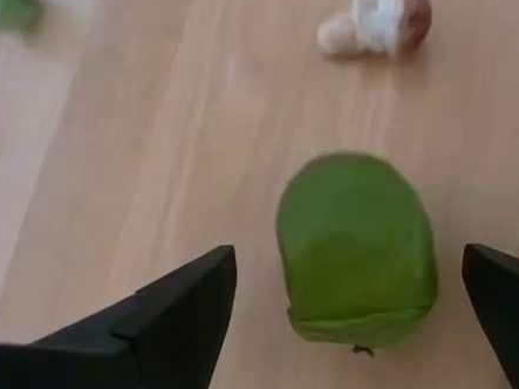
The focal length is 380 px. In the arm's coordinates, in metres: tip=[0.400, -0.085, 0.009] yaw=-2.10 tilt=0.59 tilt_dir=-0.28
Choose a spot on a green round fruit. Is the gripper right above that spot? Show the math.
Green round fruit: at (359, 251)
Going straight down, the gripper lands at: (348, 267)
Offset right in the picture ≈ 0.004 m
Offset up in the picture ≈ 0.003 m
Picture right, in the arm's axes = (cos(yaw), sin(yaw)) = (cos(-2.10), sin(-2.10)) = (-0.505, -0.863)
Picture up, in the arm's axes = (-sin(yaw), cos(yaw)) = (0.863, -0.505)
Move = offset right · picture right + offset up · picture up = 0.004 · (-0.505, -0.863) + 0.003 · (0.863, -0.505) = (0.001, -0.005) m
New position = tip + move = (0.400, -0.085) + (0.001, -0.005) = (0.401, -0.090) m
Length of the move = √(0.001² + (-0.005)²) = 0.005 m
Lined up (within 0.02 m)? 0.005 < 0.02, so yes
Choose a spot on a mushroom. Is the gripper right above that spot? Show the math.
Mushroom: at (378, 20)
Going straight down, the gripper lands at: (348, 267)
Offset right in the picture ≈ 0.012 m
Offset up in the picture ≈ 0.077 m
Picture right, in the arm's axes = (cos(yaw), sin(yaw)) = (cos(-2.10), sin(-2.10)) = (-0.505, -0.863)
Picture up, in the arm's axes = (-sin(yaw), cos(yaw)) = (0.863, -0.505)
Move = offset right · picture right + offset up · picture up = 0.012 · (-0.505, -0.863) + 0.077 · (0.863, -0.505) = (0.060, -0.049) m
New position = tip + move = (0.400, -0.085) + (0.060, -0.049) = (0.460, -0.134) m
Length of the move = √(0.060² + (-0.049)²) = 0.077 m
Lined up (within 0.02 m)? 0.077 ≥ 0.02, so no
